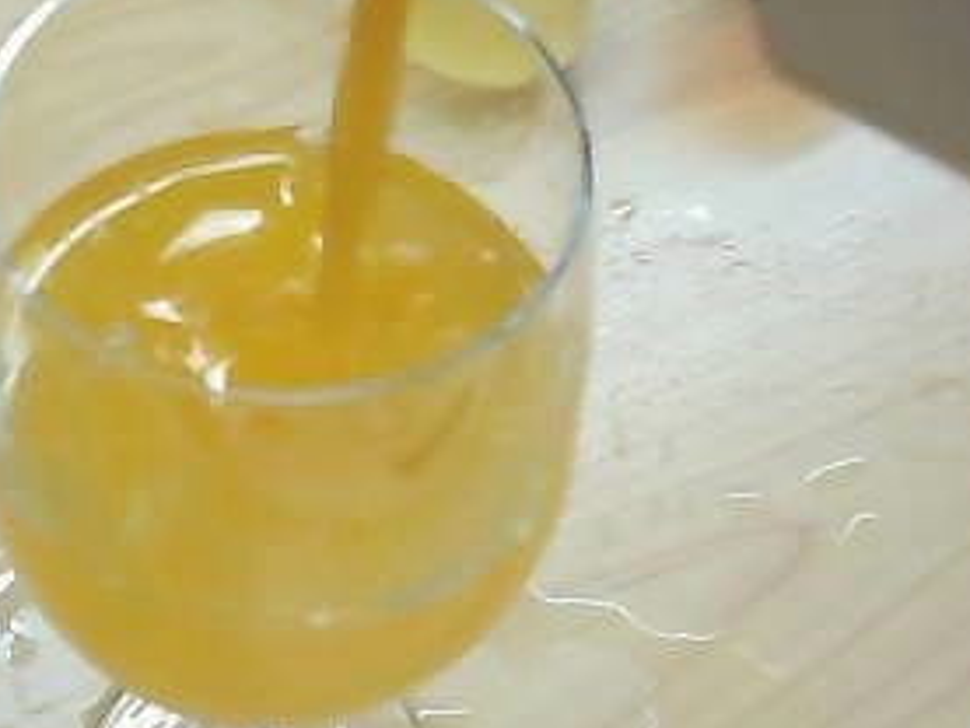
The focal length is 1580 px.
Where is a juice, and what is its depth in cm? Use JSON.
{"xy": [264, 551], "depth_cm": 17.2}
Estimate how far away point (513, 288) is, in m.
0.193
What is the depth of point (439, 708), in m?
0.339
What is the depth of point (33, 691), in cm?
33.9
